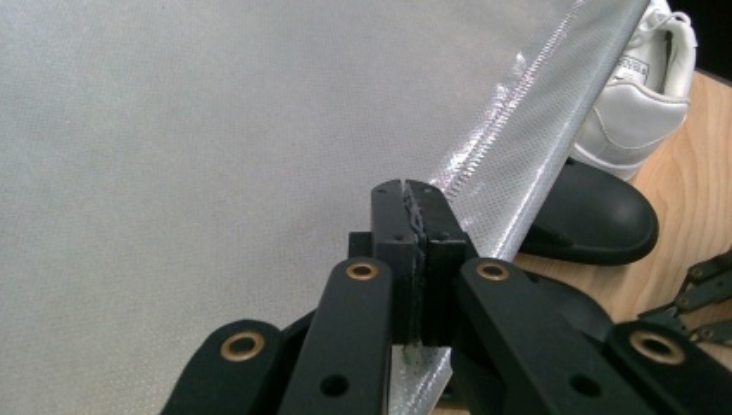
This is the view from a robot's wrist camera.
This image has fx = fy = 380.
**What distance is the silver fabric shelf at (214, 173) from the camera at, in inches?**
6.4 inches

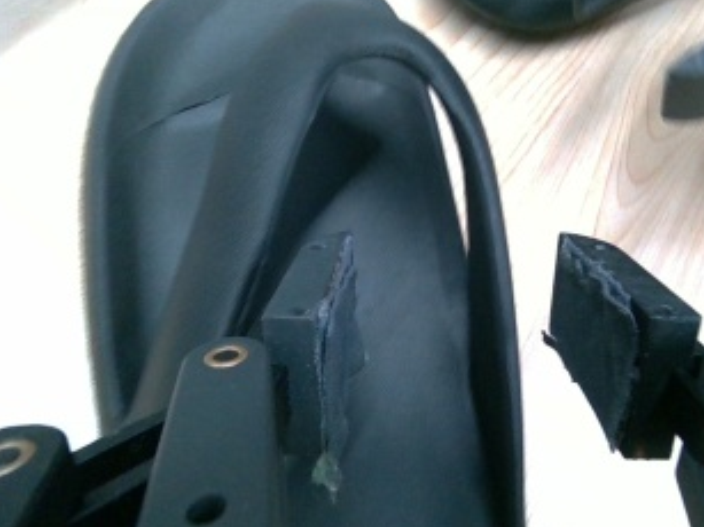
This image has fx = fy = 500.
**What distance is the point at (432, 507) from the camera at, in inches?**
5.4 inches

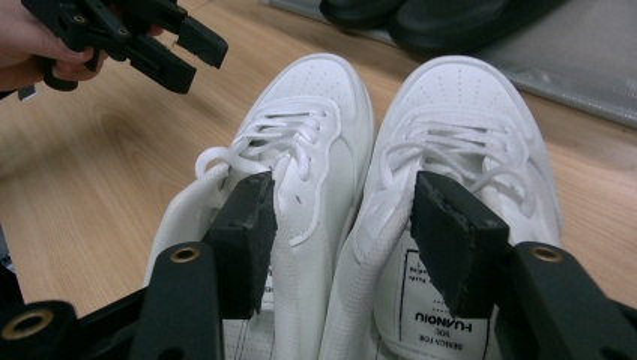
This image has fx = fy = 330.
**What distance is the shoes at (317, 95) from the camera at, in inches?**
8.3 inches

